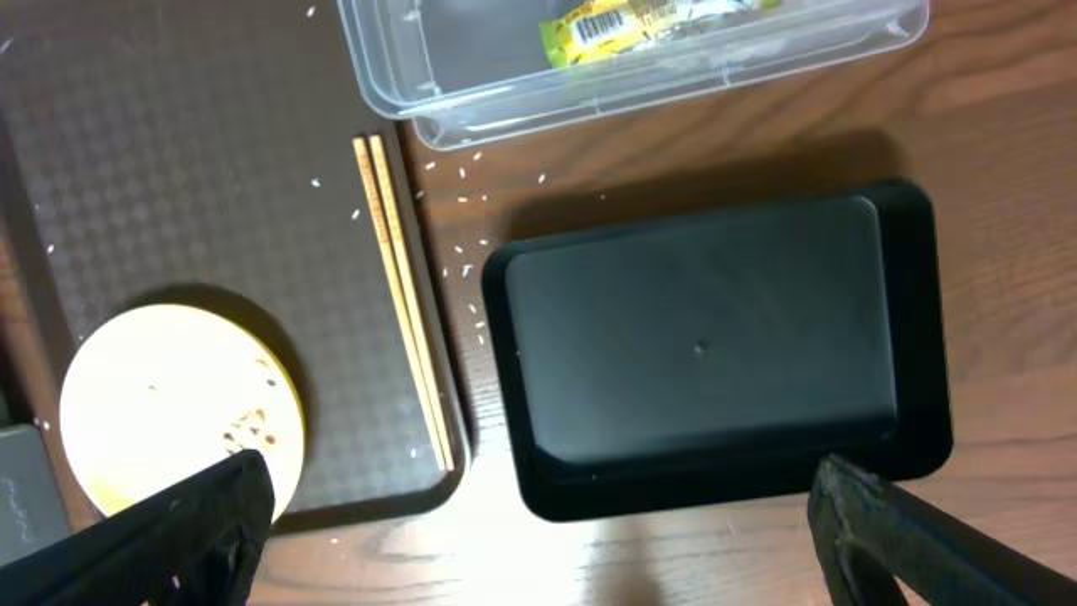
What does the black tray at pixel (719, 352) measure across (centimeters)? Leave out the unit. 19
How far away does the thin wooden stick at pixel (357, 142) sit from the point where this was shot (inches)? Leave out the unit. 15
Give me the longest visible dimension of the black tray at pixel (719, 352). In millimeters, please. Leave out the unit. 276
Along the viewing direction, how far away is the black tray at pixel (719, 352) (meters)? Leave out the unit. 0.37
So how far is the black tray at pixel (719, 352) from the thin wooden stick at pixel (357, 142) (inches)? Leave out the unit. 11
